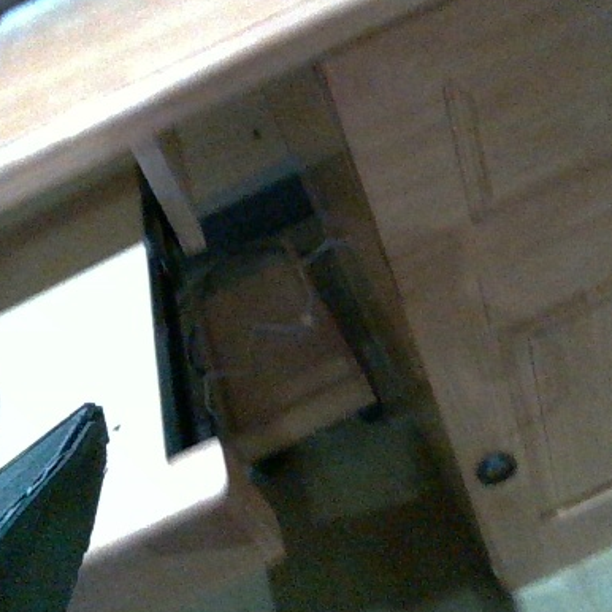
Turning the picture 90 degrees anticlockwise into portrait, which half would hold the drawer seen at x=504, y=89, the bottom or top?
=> Top.
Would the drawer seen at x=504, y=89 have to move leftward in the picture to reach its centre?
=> Yes.
